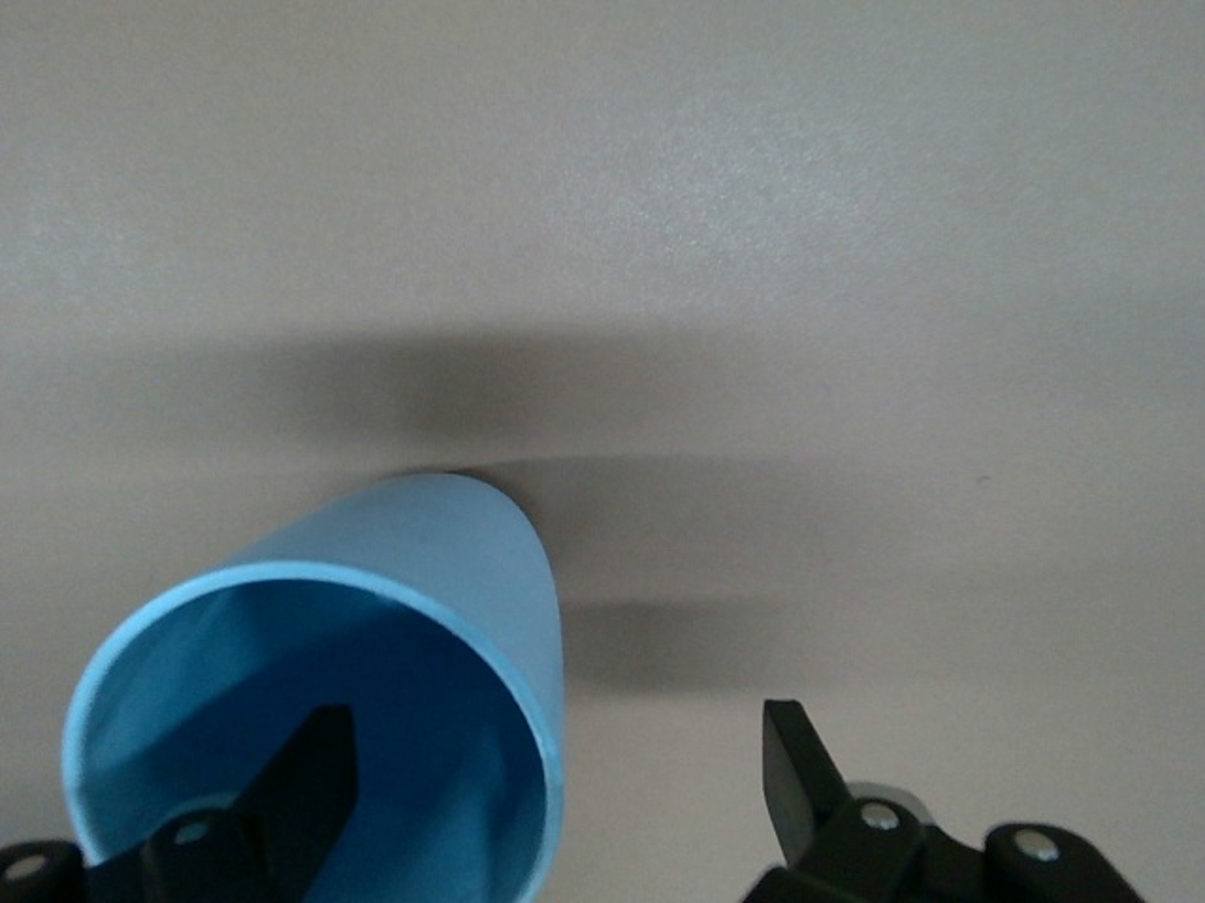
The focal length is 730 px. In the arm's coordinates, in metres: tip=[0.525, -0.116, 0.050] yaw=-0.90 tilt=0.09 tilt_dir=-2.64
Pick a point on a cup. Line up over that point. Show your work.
Cup: at (185, 710)
Spot straight below the gripper: (559, 719)
Error right in the image: about -0.073 m
Error up in the image: about 0.013 m
Image right, in the arm's axes = (cos(yaw), sin(yaw)) = (cos(-0.90), sin(-0.90)) = (0.622, -0.783)
Image up, in the arm's axes = (-sin(yaw), cos(yaw)) = (0.783, 0.622)
Move = error right * image right + error up * image up = -0.073 * (0.622, -0.783) + 0.013 * (0.783, 0.622) = (-0.035, 0.065) m
New position = tip + move = (0.525, -0.116) + (-0.035, 0.065) = (0.490, -0.051) m
Length of the move = sqrt((-0.035)^2 + 0.065^2) = 0.074 m
Lined up before the move (within 0.02 m)? 0.074 >= 0.02, so no
